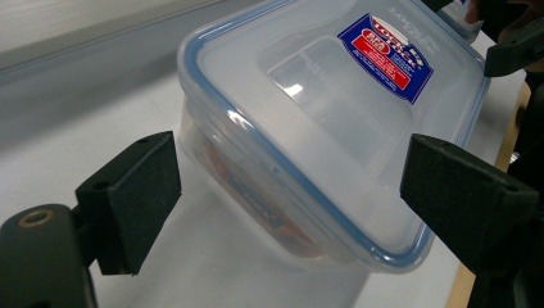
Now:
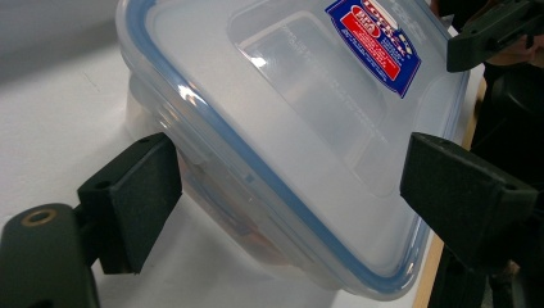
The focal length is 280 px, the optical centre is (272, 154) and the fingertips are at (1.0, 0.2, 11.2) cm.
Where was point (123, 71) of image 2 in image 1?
[180, 95]
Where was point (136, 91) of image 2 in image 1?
[191, 109]
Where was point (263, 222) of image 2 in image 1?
[288, 207]
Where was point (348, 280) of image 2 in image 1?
[360, 254]
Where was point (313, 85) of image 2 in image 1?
[328, 98]
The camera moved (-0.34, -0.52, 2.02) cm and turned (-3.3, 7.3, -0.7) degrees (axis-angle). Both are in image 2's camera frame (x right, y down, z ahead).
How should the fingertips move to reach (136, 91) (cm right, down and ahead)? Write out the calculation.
Match in image 1: (191, 109)
Lens distortion: small, but the shift is too small to rely on once the turn is undone
Estimated depth ≈ 8.4 cm
Right of the camera = (x - centre x) · depth / focal length = (136 - 272) · 8.4 / 280 = -4.1 cm
Down from the camera = (y - centre y) · depth / focal length = (91 - 154) · 8.4 / 280 = -1.9 cm
From the fingertips = (right, down, depth) - fingertips = (-4.1, -1.9, 8.4) - (1.0, 0.2, 11.2) = (-5.1, -2.1, -2.8) cm
If I closed now, would that point be between the fingertips? no
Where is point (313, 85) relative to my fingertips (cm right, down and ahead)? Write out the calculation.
Match in image 1: (328, 98)
Lens distortion: small, but the shift is too small to rely on once the turn is undone
Estimated depth ≈ 11.8 cm
Right of the camera = (x - centre x) · depth / focal length = (313 - 272) · 11.8 / 280 = 1.7 cm
Down from the camera = (y - centre y) · depth / focal length = (85 - 154) · 11.8 / 280 = -2.9 cm
From the fingertips = (right, down, depth) - fingertips = (1.7, -2.9, 11.8) - (1.0, 0.2, 11.2) = (0.7, -3.1, 0.6) cm
If I closed now, would that point be between the fingertips? no
